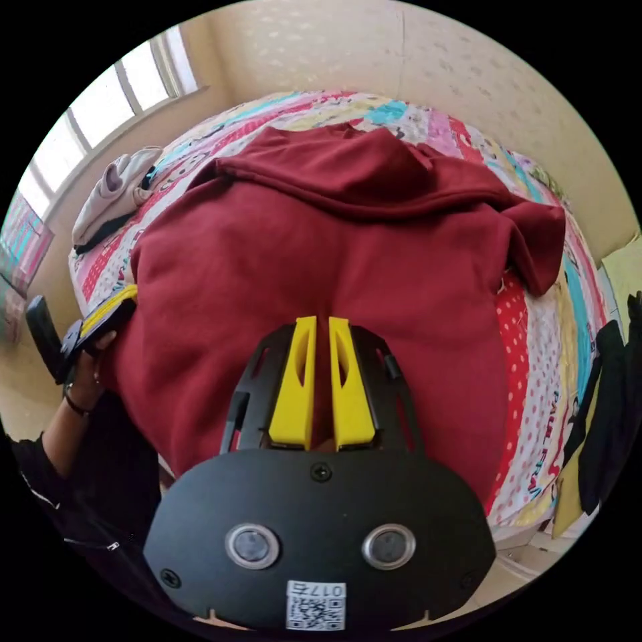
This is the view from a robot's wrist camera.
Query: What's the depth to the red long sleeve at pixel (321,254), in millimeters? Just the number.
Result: 166
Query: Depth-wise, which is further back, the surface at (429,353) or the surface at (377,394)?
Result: surface at (429,353)
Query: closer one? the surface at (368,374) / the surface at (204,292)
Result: surface at (368,374)
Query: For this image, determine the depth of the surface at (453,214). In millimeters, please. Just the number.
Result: 166
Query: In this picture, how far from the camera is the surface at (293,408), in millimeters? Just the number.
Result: 68
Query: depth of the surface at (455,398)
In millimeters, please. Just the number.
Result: 117
